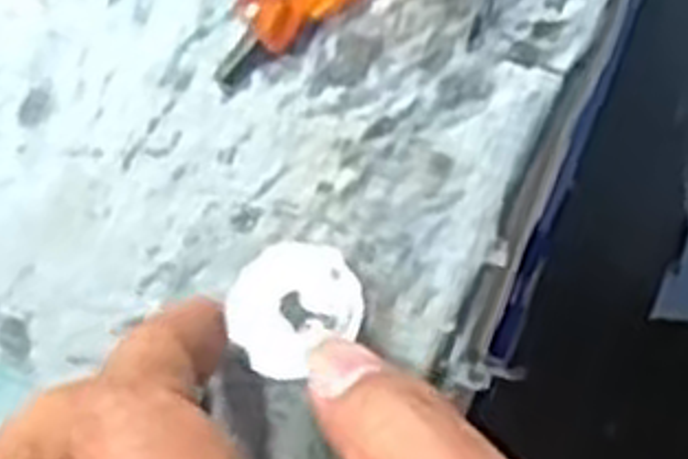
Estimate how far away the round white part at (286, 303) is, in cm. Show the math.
Edges: (223, 311), (366, 311)
True size ≈ 3.0 cm
Size in the image = 366 − 223 = 143 px
Focal length ≈ 1560 px
Distance from the camera = focal length × true size / size in the image = 1560 × 3.0 / 143 = 32.7 cm
